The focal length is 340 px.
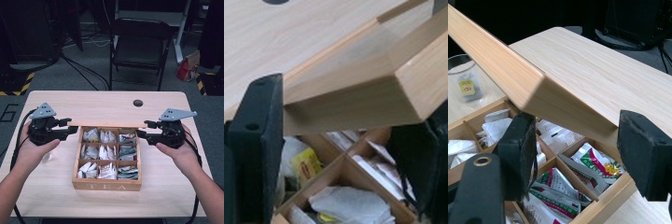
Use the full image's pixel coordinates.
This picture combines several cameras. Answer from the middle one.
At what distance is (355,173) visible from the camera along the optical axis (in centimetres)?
26.8

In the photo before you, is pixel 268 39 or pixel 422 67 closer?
pixel 422 67

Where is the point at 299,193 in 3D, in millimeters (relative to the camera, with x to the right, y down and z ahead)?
(-27, 59, 247)

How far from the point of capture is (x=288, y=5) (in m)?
0.498

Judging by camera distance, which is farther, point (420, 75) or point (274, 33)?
point (274, 33)

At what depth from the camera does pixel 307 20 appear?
0.478m

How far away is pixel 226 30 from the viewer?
449 millimetres

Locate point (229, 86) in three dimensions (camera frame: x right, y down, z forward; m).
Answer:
(-0.126, -0.030, 0.390)

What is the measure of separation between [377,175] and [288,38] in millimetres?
254

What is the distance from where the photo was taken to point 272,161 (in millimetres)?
84

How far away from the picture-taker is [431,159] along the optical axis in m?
0.079

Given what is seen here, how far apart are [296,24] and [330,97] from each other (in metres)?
0.402

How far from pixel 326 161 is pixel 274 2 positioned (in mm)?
312

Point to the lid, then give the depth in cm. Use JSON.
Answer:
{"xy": [416, 67], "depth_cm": 7.4}

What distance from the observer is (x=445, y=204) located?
81mm

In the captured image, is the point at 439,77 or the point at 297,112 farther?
the point at 297,112

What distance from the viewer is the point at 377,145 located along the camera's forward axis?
0.291 m

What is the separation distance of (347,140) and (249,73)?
174 millimetres
